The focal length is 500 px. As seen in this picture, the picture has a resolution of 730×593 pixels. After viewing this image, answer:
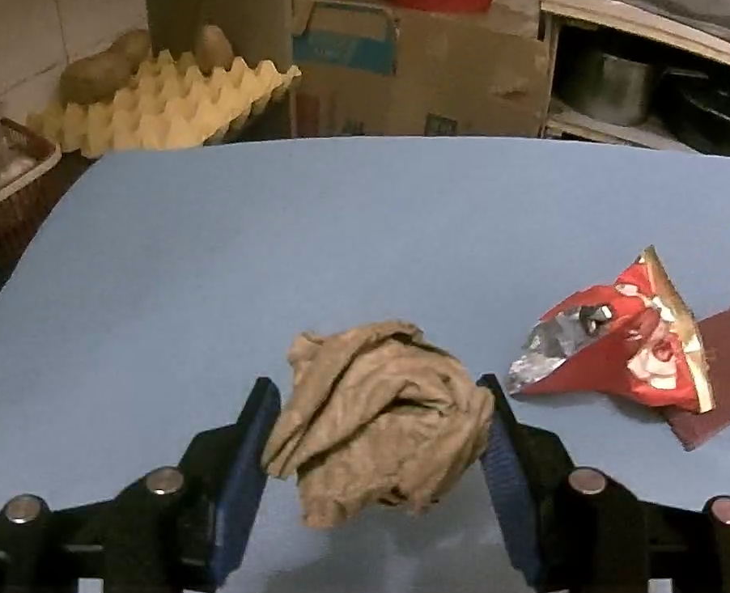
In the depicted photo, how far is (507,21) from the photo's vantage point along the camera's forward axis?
0.574 metres

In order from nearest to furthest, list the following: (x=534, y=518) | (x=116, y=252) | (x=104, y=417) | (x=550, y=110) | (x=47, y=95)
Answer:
(x=534, y=518)
(x=104, y=417)
(x=116, y=252)
(x=47, y=95)
(x=550, y=110)

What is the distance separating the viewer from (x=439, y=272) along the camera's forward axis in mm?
266

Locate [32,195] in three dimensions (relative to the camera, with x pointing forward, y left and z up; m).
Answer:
(0.358, 0.290, 0.082)

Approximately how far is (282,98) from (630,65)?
0.555 m

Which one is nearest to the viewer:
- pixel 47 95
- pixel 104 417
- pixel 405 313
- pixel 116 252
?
pixel 104 417

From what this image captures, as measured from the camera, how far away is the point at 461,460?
3.83 inches

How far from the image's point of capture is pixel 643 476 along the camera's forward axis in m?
0.178

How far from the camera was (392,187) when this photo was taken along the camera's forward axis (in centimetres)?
31.9

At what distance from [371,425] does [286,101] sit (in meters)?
0.656

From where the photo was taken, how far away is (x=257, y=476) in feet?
0.303

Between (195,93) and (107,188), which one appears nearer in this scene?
(107,188)

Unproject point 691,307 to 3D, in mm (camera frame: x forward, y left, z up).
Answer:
(243, -188, -10)

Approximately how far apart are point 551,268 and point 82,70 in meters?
0.601

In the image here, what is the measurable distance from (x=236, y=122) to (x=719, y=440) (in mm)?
552

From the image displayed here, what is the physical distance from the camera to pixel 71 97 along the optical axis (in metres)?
0.537

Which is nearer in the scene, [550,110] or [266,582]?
[266,582]

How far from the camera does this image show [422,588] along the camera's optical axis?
0.155 metres

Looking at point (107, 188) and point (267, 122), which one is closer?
point (107, 188)

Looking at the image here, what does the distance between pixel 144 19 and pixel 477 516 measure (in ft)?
2.670

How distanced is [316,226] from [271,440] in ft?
0.680

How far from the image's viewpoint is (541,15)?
2.021 feet

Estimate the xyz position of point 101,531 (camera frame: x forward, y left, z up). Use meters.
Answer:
(0.067, 0.043, -0.039)
